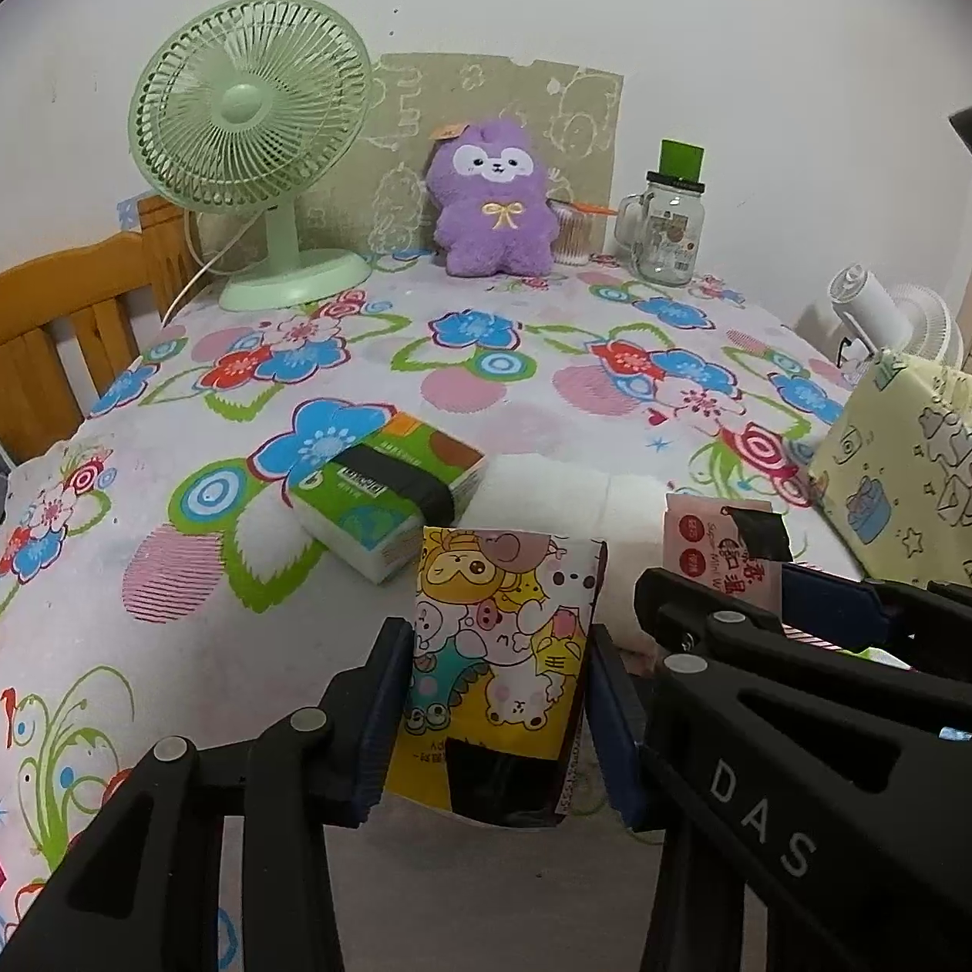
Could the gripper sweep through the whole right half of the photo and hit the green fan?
no

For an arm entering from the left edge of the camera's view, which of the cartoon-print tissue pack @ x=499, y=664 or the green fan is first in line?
the green fan

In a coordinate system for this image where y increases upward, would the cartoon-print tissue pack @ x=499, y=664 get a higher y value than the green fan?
no

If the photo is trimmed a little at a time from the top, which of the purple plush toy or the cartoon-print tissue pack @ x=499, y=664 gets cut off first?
the purple plush toy

